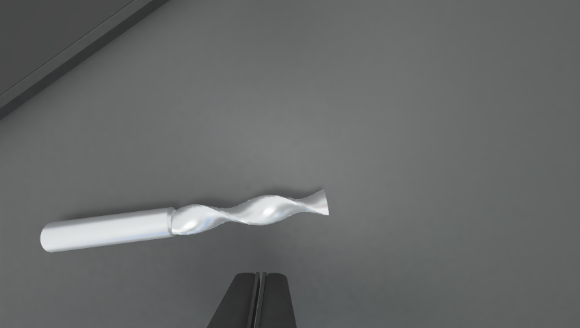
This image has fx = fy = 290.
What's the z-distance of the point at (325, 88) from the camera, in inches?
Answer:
I'd say 3.8 in.
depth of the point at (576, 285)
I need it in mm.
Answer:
Looks like 107 mm.
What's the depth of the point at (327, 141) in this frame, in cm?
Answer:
The camera is 9.8 cm from the point at (327, 141).
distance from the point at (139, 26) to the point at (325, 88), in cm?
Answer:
That's roughly 6.3 cm.
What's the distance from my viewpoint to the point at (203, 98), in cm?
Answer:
I'd say 9.5 cm.
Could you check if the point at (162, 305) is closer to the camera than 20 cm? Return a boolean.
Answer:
True
